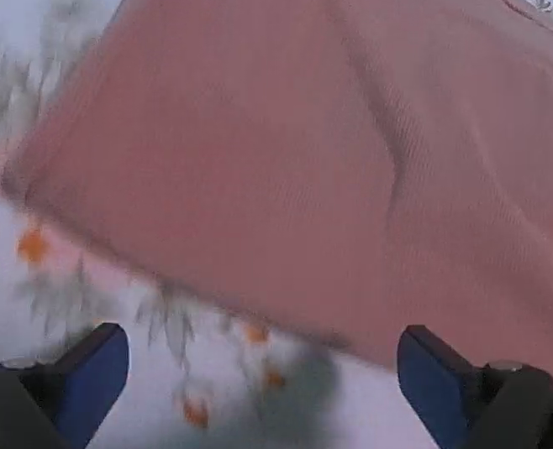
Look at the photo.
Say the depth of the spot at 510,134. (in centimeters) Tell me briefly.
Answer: Relative to the camera, the spot at 510,134 sits at a depth of 27.5 cm.
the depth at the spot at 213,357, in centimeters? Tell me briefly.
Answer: The camera is separated from the spot at 213,357 by 16.3 cm.
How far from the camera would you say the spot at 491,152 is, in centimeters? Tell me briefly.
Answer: The distance between the lens and the spot at 491,152 is 26.0 cm.
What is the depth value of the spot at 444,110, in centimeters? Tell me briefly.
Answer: From the lens, the spot at 444,110 is about 26.0 cm away.
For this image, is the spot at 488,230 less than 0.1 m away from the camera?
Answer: nope
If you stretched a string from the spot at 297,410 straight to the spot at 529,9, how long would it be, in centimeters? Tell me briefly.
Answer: The spot at 297,410 and the spot at 529,9 sit about 31.3 cm from each other.
